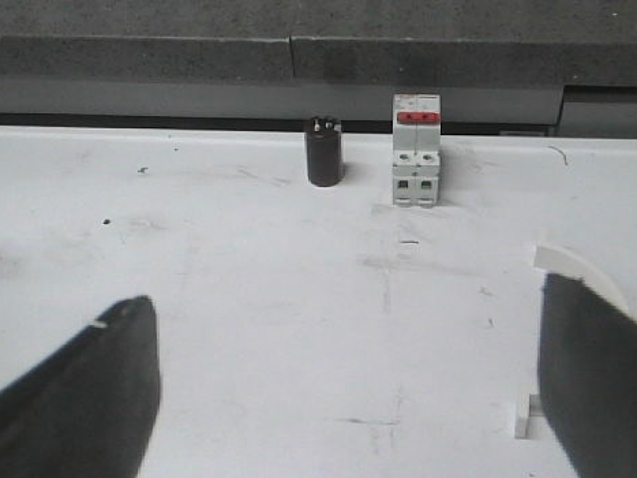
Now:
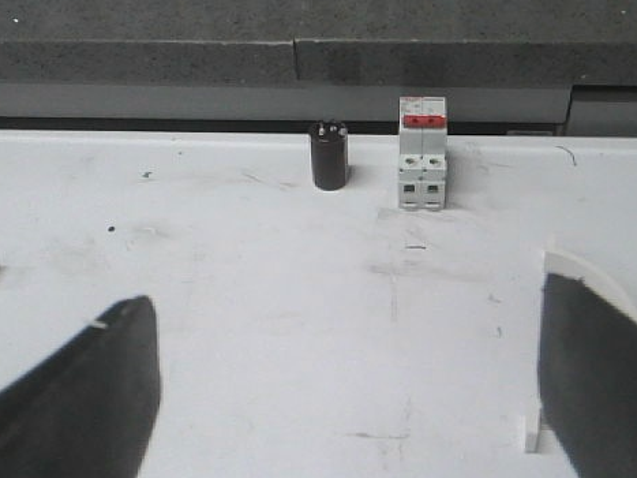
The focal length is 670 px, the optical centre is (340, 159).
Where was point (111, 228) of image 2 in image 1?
[106, 221]
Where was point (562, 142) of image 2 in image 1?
[554, 143]
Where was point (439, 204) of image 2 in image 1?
[432, 200]
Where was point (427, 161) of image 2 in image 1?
[421, 157]
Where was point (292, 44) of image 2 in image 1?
[288, 42]
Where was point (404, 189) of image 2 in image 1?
[398, 184]
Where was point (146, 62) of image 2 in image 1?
[144, 58]
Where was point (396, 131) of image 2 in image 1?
[390, 130]
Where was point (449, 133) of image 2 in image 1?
[442, 132]
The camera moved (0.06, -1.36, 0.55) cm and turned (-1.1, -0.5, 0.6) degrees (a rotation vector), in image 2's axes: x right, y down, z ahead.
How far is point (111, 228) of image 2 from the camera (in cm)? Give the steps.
Same point in image 1: (106, 221)
Lens distortion: small
Without the rotation = (106, 221) rotated by (1.1, 0.5, -0.6) degrees = (114, 210)
Disparity in y = 210 − 228 = -18 px
Pixels from centre = 210 − 159 = 51 px
Depth = (focal length × move down − pixels from centre × move ahead) / disparity = (670 × (-1.36) − 51 × 0.55) / (-18) = (-911.2 − 28.05) / (-18) = -939.25 / (-18) = 52.2 cm
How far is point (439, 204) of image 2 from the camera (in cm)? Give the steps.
Same point in image 1: (432, 200)
Lens distortion: small
Without the rotation = (432, 200) rotated by (1.1, 0.5, -0.6) degrees = (438, 186)
Disparity in y = 186 − 204 = -18 px
Pixels from centre = 186 − 159 = 27 px
Depth = (focal length × move down − pixels from centre × move ahead) / disparity = (670 × (-1.36) − 27 × 0.55) / (-18) = (-911.2 − 14.85) / (-18) = -926.05 / (-18) = 51.4 cm
